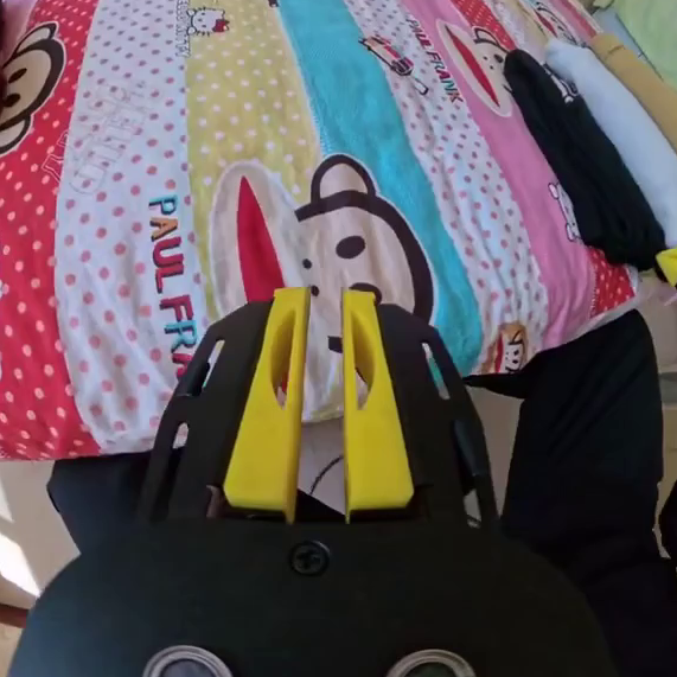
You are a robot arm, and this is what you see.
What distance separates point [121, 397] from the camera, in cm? Looks like 21.2 cm.
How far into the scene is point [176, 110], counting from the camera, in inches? I'd estimate 9.2 in.
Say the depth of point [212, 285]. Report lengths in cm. Somewhere near 23.2 cm.
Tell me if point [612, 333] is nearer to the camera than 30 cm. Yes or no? no
